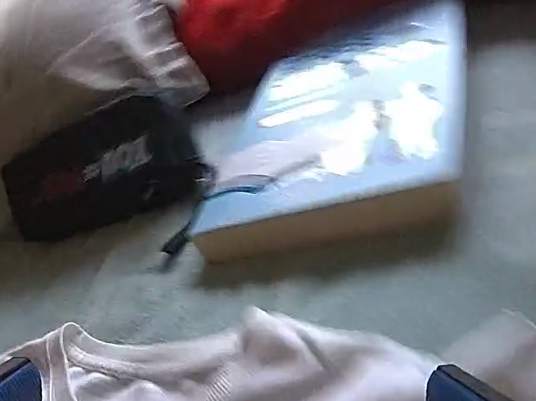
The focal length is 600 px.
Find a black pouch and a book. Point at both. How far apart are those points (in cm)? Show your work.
Black pouch: at (128, 159), depth ≈ 49.5 cm
Book: at (347, 145), depth ≈ 38.0 cm
Difference in the image plane ≈ 16.2 cm
Depth difference = 49.5 - 38.0 = 11.5 cm
Distance = √(difference in the image plane² + depth difference²) = √(16.2² + 11.5²) = 19.9 cm
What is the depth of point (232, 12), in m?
0.60
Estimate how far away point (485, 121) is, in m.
0.37
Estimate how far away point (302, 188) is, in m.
0.37
